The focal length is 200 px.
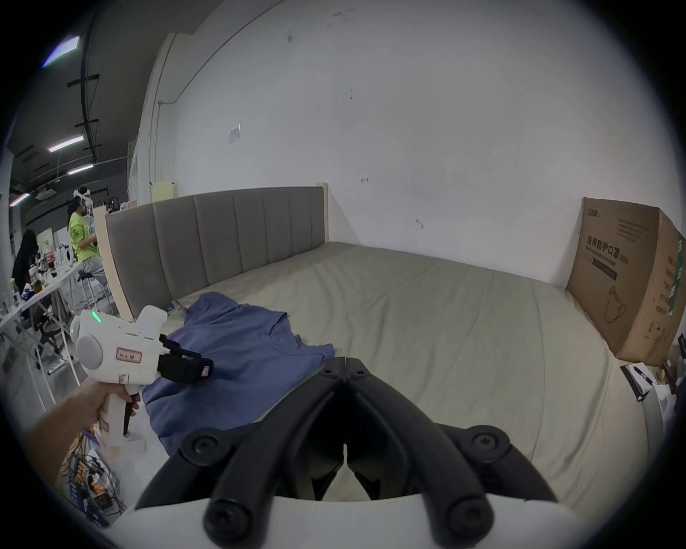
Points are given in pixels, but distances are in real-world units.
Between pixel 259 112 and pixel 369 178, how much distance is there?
124.0 cm

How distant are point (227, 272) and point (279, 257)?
0.297 metres

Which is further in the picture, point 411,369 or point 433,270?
point 433,270

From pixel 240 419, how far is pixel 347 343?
0.869 ft

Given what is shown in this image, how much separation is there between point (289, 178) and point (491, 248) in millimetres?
1393

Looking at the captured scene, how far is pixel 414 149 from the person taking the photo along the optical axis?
2.950 feet

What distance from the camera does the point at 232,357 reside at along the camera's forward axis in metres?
0.357

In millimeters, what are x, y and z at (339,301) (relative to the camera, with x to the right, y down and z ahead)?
(-8, 79, 599)

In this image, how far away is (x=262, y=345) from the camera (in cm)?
40.3

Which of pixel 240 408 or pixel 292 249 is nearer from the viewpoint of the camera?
pixel 240 408

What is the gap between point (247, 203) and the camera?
0.762 metres

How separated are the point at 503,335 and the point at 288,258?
3.052 ft

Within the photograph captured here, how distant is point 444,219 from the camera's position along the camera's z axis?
0.954 m

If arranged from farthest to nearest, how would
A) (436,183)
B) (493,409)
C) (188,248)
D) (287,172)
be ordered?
1. (287,172)
2. (436,183)
3. (188,248)
4. (493,409)

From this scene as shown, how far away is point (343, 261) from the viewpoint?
3.093ft

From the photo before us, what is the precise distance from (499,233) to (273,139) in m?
1.674

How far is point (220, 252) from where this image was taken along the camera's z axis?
2.310ft

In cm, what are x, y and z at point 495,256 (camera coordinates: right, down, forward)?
(79.0, -9.7, 85.7)

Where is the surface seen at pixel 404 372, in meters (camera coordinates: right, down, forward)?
(0.117, 0.185, 0.345)

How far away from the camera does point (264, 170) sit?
57.95 inches

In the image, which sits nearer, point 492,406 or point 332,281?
point 492,406

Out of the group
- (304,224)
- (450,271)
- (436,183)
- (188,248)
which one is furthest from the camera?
(304,224)

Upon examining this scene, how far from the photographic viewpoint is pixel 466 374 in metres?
0.321
